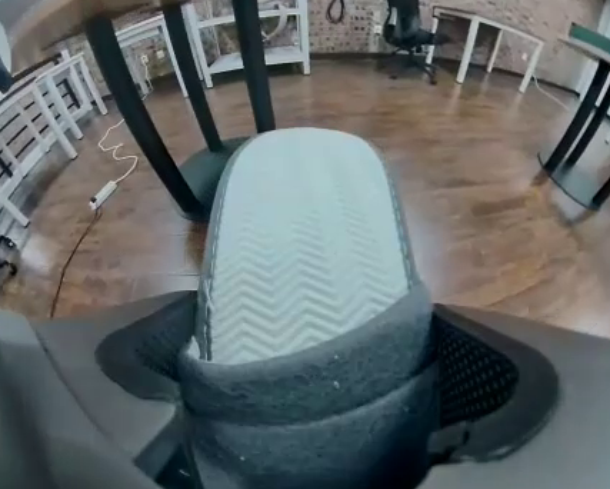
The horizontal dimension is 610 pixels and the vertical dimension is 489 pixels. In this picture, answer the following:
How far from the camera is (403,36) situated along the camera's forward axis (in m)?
1.246

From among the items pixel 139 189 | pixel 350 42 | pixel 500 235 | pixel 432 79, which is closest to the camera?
pixel 500 235

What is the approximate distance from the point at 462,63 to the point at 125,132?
11.046ft

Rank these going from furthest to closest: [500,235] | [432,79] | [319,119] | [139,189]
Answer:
[432,79] > [319,119] > [139,189] > [500,235]

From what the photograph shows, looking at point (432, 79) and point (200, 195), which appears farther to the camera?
point (432, 79)

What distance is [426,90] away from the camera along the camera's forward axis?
1.416 metres

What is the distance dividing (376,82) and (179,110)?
180.5 cm

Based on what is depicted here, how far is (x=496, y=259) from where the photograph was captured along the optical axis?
65.9 cm

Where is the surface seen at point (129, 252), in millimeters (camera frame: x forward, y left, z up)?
(806, 748, -66)

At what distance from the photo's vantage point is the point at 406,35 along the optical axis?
1215 mm

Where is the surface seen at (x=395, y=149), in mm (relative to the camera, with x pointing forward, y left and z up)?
(1013, -482, 493)

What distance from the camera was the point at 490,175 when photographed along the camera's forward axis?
2.848 feet

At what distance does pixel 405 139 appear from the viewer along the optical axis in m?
1.053

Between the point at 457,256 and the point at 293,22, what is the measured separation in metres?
2.716

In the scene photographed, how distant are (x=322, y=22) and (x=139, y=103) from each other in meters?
2.492

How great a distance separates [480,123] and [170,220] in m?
2.041

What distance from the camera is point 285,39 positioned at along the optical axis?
5.780 ft

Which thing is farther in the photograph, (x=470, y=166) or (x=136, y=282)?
(x=470, y=166)

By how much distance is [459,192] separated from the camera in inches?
32.71

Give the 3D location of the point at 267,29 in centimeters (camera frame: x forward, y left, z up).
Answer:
(166.2, 47.1, 235.1)

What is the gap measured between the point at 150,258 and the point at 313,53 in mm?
2727

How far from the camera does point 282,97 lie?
4.710ft

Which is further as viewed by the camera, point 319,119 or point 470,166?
point 319,119
